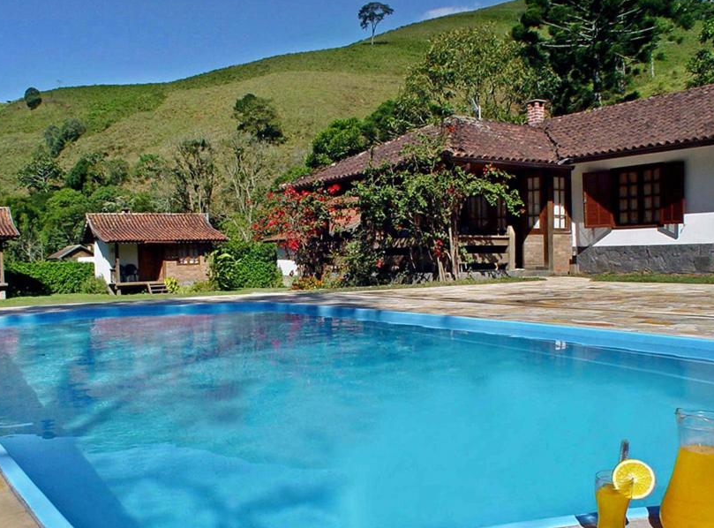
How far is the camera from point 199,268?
90.0 feet

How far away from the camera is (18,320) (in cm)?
1174

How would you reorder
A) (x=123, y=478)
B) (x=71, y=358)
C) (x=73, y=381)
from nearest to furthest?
(x=123, y=478), (x=73, y=381), (x=71, y=358)

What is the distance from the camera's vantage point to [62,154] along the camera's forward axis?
53459mm

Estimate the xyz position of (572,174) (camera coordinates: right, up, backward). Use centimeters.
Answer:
(549, 228, -1695)

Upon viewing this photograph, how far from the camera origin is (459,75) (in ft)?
96.4

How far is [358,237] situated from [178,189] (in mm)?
19159

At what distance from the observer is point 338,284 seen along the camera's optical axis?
55.0ft

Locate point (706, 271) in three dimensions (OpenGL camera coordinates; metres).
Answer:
(7.52, -0.16, -14.26)

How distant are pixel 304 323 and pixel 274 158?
24329 mm

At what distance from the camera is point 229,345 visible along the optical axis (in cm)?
895

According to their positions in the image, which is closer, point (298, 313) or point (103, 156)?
point (298, 313)

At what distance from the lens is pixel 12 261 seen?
2776cm

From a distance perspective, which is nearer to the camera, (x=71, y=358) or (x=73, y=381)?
(x=73, y=381)

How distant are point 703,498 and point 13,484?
103 inches

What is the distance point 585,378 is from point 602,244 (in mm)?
10917

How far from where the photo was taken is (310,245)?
17906 mm

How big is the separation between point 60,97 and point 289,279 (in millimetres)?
59783

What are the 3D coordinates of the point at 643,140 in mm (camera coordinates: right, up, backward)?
(6491, 2784, -15052)

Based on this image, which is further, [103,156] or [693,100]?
[103,156]

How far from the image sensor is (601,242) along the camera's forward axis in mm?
16273

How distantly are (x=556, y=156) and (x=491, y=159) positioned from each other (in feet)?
8.78

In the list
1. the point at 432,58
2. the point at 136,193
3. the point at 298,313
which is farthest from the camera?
the point at 136,193
